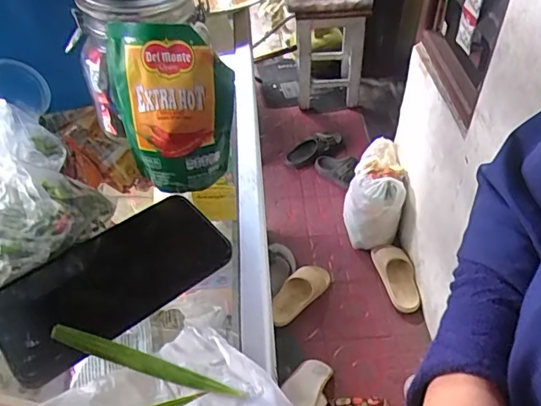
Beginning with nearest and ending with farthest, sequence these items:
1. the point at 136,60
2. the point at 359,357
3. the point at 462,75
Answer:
the point at 136,60
the point at 462,75
the point at 359,357

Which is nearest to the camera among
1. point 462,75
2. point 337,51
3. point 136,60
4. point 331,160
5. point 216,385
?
point 216,385

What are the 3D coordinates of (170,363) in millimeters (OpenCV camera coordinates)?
(-64, 103, 326)

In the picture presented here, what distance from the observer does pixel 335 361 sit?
4.554 ft

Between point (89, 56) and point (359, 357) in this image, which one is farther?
point (359, 357)

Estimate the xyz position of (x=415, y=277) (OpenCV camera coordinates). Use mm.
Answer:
(429, 220, 1500)

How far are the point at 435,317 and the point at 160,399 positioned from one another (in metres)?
1.184

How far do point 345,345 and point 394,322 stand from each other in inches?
6.69

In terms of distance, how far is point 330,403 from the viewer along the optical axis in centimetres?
127.8

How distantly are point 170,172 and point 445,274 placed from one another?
1.026m

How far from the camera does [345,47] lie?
2.112 m

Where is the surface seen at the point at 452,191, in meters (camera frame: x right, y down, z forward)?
(0.442, -0.028, 1.228)

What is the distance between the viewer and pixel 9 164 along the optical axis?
36.9 centimetres

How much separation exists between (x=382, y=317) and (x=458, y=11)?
0.849 m

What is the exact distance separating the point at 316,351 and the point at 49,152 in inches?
43.06

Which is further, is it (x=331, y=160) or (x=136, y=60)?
(x=331, y=160)

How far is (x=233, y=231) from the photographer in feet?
2.370

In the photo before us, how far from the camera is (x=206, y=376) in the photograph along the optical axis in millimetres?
323

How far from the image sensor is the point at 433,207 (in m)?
1.349

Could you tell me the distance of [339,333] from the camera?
1449mm

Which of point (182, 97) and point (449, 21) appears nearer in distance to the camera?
point (182, 97)

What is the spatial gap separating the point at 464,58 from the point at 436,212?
0.392 meters

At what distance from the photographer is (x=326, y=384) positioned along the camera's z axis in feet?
4.275
